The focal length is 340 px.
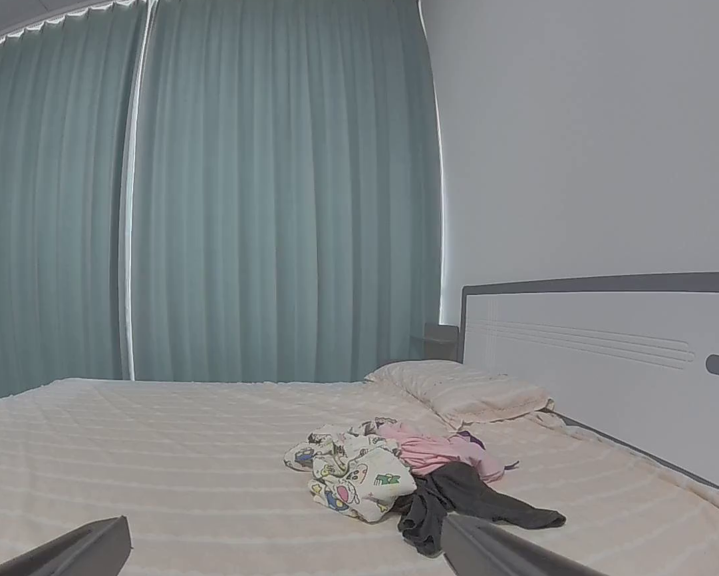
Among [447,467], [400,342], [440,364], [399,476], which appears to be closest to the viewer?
[399,476]

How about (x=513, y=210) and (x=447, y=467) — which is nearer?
(x=447, y=467)

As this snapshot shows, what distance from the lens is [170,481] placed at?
53.7 centimetres

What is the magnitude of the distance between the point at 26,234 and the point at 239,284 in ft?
4.633

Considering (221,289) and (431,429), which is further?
(221,289)

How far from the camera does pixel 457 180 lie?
6.211 feet

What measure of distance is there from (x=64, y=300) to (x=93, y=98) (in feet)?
4.226

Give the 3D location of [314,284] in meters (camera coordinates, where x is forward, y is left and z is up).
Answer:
(1.903, 0.245, 0.025)

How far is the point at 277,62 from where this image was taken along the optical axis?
1.923 m

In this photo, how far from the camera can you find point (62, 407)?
85.2cm

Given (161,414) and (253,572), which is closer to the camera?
(253,572)

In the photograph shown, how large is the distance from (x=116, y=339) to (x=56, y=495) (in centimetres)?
146.2

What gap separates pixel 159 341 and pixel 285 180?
1140mm

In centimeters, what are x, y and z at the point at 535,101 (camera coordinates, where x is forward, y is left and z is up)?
(123.9, -68.8, 71.8)

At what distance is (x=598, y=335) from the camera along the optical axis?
3.049 feet

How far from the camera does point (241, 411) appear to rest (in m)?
1.037

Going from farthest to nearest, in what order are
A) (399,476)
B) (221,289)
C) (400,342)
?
(400,342), (221,289), (399,476)

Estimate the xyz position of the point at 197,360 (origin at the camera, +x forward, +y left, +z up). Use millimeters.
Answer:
(1730, 887, -384)

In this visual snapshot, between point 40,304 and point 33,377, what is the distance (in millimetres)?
472

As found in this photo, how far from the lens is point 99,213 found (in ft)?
5.352

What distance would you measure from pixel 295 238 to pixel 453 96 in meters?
1.199

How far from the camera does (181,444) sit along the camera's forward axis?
716 millimetres

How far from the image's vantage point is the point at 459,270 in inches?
73.21
